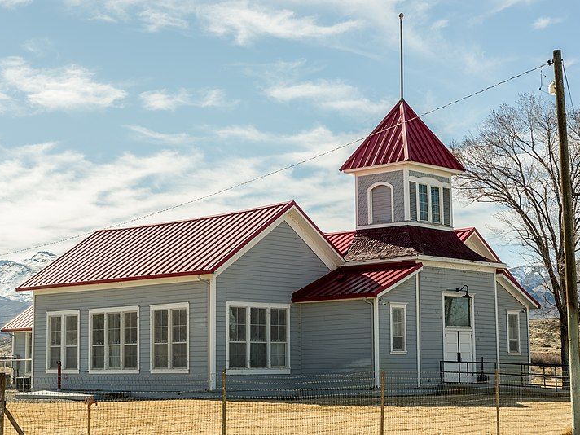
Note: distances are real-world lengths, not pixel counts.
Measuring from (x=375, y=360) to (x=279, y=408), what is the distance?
5.27 metres

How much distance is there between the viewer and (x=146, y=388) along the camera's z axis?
35.0m

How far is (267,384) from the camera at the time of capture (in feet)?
113

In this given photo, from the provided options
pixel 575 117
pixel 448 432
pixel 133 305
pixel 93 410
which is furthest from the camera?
pixel 575 117

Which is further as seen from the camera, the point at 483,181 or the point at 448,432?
the point at 483,181

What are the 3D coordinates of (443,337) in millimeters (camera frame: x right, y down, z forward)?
(5315, 4160, 36430)

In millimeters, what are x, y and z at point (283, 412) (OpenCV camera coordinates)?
(-187, 5277, 28421)

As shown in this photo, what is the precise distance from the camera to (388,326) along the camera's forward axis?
113ft

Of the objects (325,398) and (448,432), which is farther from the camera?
(325,398)

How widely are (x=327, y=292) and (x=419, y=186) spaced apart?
6570 mm

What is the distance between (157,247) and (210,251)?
12.0 feet

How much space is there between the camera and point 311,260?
3688 centimetres

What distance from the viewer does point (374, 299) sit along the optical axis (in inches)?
1335

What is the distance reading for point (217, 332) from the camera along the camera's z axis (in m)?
33.2

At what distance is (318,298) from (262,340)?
231cm

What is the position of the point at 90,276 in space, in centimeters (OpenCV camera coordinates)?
(-718, 212, 3765)

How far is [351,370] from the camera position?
34.5 m

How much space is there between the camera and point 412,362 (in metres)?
35.1

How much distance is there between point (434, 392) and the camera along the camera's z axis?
3493cm

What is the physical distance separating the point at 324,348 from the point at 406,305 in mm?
3089

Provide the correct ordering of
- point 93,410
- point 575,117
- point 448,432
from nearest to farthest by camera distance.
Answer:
point 448,432
point 93,410
point 575,117

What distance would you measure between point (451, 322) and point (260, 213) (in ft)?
25.4

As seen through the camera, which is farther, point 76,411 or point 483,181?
point 483,181
